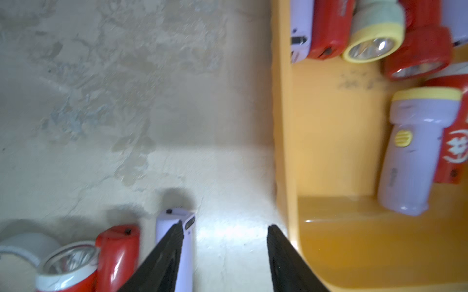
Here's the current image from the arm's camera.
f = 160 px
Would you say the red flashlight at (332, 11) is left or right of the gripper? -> Right.
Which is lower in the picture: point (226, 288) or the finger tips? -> Point (226, 288).
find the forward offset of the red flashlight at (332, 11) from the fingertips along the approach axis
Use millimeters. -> 128 millimeters.
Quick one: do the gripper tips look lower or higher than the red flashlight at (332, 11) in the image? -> Lower.
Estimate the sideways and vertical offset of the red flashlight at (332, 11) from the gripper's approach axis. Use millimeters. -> 100 millimeters right and 122 millimeters up.
